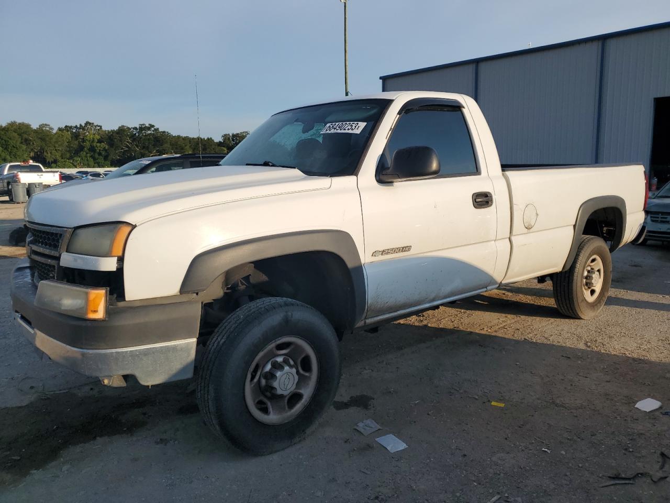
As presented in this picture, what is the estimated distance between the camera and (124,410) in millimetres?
3520

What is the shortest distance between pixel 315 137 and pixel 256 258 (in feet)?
4.32

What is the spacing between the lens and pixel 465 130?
4.14 m

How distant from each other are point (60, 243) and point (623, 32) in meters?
18.9

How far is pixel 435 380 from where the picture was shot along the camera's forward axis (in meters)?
3.92

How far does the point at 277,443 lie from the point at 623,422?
2.06 m

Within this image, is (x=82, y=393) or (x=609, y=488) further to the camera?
(x=82, y=393)

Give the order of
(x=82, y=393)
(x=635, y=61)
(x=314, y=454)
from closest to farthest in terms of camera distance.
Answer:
(x=314, y=454)
(x=82, y=393)
(x=635, y=61)

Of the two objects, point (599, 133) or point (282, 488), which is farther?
point (599, 133)

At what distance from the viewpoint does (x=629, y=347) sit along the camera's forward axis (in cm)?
452

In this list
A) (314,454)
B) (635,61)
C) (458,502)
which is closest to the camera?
(458,502)

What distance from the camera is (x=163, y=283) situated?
101 inches

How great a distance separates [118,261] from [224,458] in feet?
4.01

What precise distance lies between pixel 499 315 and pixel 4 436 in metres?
4.35

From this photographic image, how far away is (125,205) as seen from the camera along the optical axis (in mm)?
2689

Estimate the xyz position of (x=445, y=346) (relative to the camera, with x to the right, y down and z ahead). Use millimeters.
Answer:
(950, 811, 4637)

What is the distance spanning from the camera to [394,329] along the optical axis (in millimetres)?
5141

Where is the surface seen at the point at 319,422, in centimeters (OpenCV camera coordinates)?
(-9, 103, 324)

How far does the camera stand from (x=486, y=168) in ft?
13.4

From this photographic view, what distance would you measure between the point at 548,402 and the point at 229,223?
7.78 feet

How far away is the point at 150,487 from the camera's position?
267cm

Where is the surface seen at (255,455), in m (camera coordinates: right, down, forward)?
(-0.42, 1.09, 2.89)

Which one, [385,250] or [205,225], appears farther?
[385,250]
